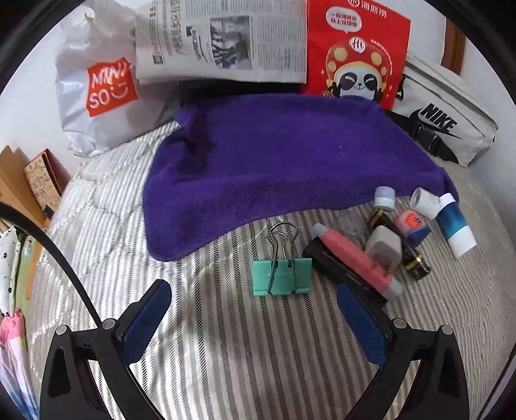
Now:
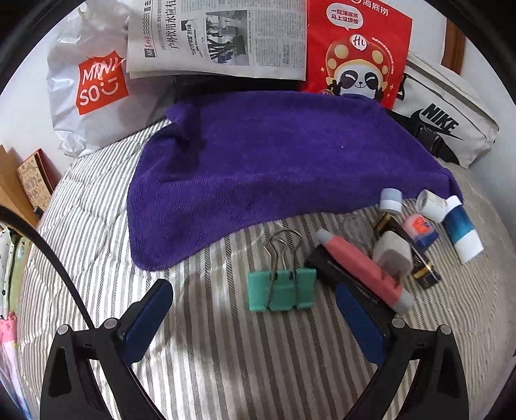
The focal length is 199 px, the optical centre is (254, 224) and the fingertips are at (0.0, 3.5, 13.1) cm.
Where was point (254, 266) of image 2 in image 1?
[257, 256]
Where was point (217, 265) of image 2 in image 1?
[225, 255]
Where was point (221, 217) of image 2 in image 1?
[227, 213]
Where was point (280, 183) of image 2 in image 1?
[280, 183]
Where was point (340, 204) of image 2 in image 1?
[338, 203]
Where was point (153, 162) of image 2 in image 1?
[165, 163]
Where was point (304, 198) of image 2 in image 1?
[303, 197]
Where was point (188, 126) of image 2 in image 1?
[194, 130]
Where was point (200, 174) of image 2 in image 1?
[208, 174]
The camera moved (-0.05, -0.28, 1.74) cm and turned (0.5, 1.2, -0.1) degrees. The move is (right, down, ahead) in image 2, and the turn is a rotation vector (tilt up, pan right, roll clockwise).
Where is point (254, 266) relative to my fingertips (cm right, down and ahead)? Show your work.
Same point in image 1: (257, 256)
Lens distortion: small
Without the rotation = (257, 256) rotated by (-0.5, -1.2, 0.1) degrees = (253, 258)
Shift in y = 258 - 266 = -8 px, too small to triangulate
Estimated depth ≈ 13.6 cm
Right of the camera = (x - centre x) · depth / focal length = (254 - 254) · 13.6 / 199 = 0.0 cm
Down from the camera = (y - centre y) · depth / focal length = (266 - 224) · 13.6 / 199 = 2.9 cm
From the fingertips = (right, down, depth) - fingertips = (0.0, 2.9, 13.6) - (0.0, 3.5, 13.1) = (0.0, -0.6, 0.5) cm
Would the fingertips close on that exact spot? maybe
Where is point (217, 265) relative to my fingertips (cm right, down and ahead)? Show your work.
Same point in image 1: (225, 255)
Lens distortion: small
Without the rotation = (225, 255) rotated by (-0.5, -1.2, 0.1) degrees = (221, 257)
Shift in y = 257 - 265 = -8 px, too small to triangulate
Estimated depth ≈ 13.7 cm
Right of the camera = (x - centre x) · depth / focal length = (217 - 254) · 13.7 / 199 = -2.5 cm
Down from the camera = (y - centre y) · depth / focal length = (265 - 224) · 13.7 / 199 = 2.8 cm
From the fingertips = (right, down, depth) - fingertips = (-2.5, 2.8, 13.7) - (0.0, 3.5, 13.1) = (-2.5, -0.7, 0.6) cm
Would the fingertips close on that exact spot? maybe
